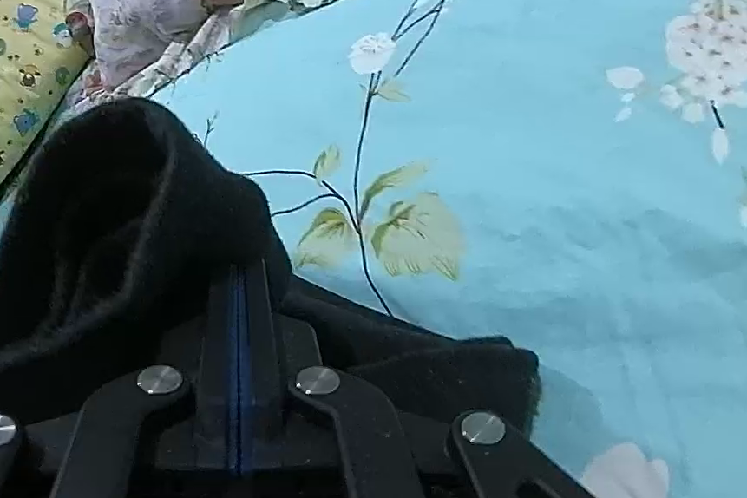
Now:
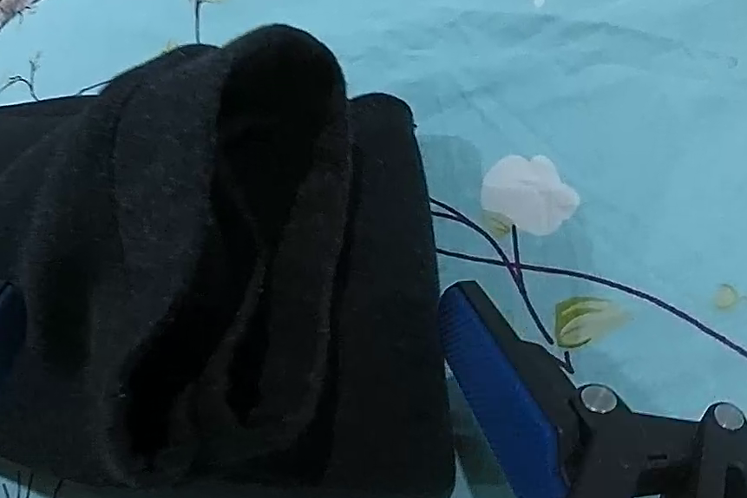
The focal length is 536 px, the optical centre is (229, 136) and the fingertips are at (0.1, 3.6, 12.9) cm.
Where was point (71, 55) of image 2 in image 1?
[242, 126]
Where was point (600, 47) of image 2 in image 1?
out of view
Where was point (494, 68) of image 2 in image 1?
[663, 312]
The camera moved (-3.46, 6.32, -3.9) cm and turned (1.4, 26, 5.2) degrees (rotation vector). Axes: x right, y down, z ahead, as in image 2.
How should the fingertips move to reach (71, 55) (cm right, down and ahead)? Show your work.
Match in image 1: (242, 126)
Lens distortion: small
Without the rotation = (242, 126) rotated by (-1.4, -26, -5.2) degrees = (-17, 150)
Disparity in y = 150 - 55 = 95 px
Pixels from centre = 150 - 136 = 14 px
Depth = (focal length * move down - pixels from centre * move ahead) / disparity = (536 * 6.32 - 14 * (-3.9)) / 95 = (3387.52 - (-54.6)) / 95 = 3442.12 / 95 = 36.2 cm
Right of the camera ~ -11.1 cm
Down from the camera ~ -5.7 cm
Offset = (right, down, depth) - fingertips = (-11.1, -5.7, 36.2) - (0.1, 3.6, 12.9) = (-11.2, -9.3, 23.3) cm
Would closing now pinch that exact spot? no
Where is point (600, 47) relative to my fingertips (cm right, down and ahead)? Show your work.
Match in image 1: out of view, so can't triangulate
Estimated depth ~ 15.0 cm
Right of the camera ~ 12.8 cm
Down from the camera ~ -3.1 cm
Offset = (right, down, depth) - fingertips = (12.8, -3.1, 15.0) - (0.1, 3.6, 12.9) = (12.7, -6.7, 2.1) cm
Would closing now pinch that exact spot? no
